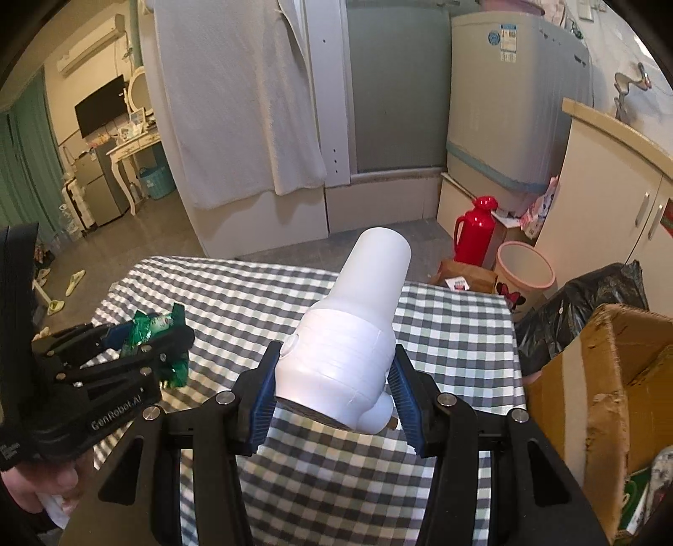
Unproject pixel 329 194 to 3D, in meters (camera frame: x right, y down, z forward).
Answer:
(-0.031, -0.393, 1.122)

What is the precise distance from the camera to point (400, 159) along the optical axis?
1079 mm

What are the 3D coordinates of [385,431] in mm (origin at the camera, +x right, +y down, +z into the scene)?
(39, 121, 183)

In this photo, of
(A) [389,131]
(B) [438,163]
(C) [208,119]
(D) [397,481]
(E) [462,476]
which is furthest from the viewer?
(B) [438,163]

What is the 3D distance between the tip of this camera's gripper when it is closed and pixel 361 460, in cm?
11.1

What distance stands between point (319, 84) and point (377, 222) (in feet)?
2.373

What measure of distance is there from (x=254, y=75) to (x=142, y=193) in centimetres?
224.8

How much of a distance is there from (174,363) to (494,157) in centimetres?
101.9

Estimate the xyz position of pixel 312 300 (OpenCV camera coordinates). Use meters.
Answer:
(-0.026, 0.020, 0.286)

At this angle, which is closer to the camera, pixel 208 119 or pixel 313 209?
pixel 208 119

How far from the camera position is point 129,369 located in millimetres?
102

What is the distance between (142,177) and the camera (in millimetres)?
1871

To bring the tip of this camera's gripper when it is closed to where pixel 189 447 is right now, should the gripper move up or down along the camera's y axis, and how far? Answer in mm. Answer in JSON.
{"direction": "down", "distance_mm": 17}

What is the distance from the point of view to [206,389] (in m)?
0.219

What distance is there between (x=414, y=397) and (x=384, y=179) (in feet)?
3.858

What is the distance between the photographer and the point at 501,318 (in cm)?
23.6

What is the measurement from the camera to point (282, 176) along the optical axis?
3.042ft

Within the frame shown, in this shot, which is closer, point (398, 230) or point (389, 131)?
point (389, 131)

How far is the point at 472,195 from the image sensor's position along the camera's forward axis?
93.9 centimetres

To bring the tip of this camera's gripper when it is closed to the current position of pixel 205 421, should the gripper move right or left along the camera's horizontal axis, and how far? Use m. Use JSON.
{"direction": "left", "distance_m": 0.041}

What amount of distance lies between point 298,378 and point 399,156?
1193 millimetres

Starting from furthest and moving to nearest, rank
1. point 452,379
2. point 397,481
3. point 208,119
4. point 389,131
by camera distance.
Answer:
point 389,131 > point 208,119 > point 452,379 > point 397,481

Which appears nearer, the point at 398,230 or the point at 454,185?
the point at 454,185

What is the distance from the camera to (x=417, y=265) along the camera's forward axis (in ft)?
3.514

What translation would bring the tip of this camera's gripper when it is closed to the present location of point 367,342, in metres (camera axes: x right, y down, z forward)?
(0.010, -0.015, -0.039)

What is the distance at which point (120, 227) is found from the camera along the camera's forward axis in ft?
5.921

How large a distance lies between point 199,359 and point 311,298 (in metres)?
0.144
